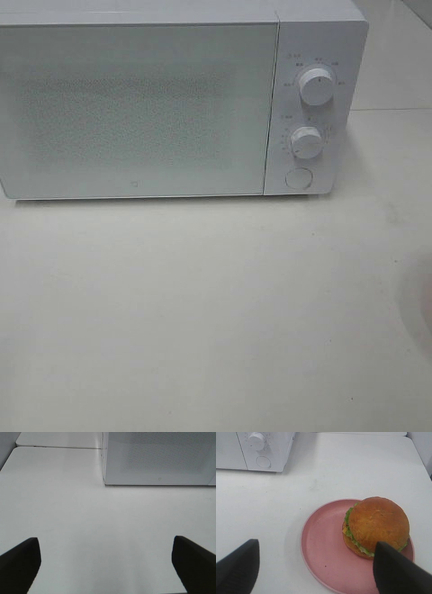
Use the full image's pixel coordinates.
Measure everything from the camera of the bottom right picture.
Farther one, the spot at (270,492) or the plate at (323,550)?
The spot at (270,492).
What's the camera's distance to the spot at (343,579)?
~356 mm.
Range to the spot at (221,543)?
~400 mm.
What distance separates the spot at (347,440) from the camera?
~644 mm.
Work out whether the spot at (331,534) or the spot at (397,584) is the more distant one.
The spot at (331,534).
